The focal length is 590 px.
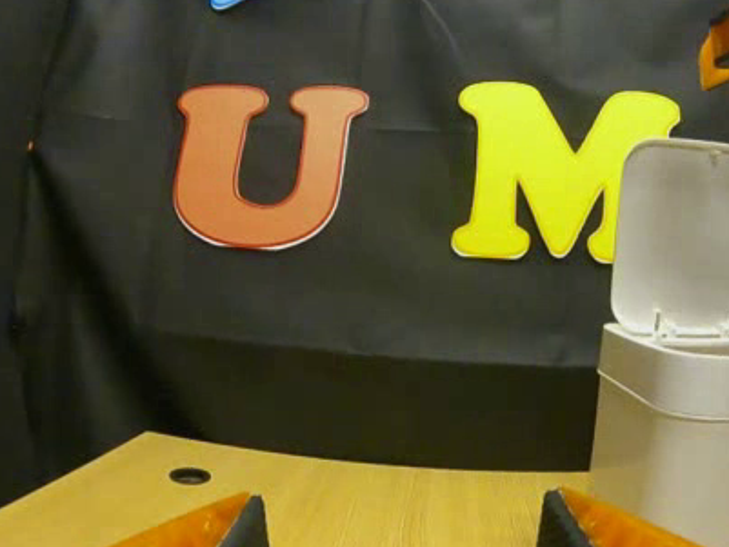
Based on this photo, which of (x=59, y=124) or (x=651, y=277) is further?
(x=59, y=124)

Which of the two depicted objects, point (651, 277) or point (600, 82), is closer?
point (651, 277)

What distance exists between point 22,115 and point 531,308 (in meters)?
0.844

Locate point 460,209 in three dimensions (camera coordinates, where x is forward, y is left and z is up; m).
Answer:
(0.805, -0.135, 0.102)

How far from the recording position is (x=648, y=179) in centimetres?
44.9

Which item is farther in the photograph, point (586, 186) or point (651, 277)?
point (586, 186)

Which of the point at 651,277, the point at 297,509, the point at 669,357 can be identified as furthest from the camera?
the point at 297,509

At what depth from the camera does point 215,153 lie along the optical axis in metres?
0.829

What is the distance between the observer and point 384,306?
2.617 ft

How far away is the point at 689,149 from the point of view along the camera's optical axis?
1.445ft

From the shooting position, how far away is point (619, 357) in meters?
0.403

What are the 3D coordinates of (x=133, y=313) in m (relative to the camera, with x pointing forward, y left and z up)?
(0.807, 0.340, -0.067)

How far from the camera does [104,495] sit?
0.545 metres

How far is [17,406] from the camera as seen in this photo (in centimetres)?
79.0

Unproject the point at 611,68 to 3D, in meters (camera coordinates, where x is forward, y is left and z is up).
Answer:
(0.787, -0.376, 0.361)

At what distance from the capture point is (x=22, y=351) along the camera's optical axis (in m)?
0.804

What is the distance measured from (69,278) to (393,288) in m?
0.498

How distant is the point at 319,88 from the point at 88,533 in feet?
2.399

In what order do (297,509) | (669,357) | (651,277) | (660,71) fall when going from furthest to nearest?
1. (660,71)
2. (297,509)
3. (651,277)
4. (669,357)

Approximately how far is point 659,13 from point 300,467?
0.957 m

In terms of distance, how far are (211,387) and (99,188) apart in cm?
37.8

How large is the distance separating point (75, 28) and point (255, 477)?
845mm

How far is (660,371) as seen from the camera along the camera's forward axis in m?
0.319
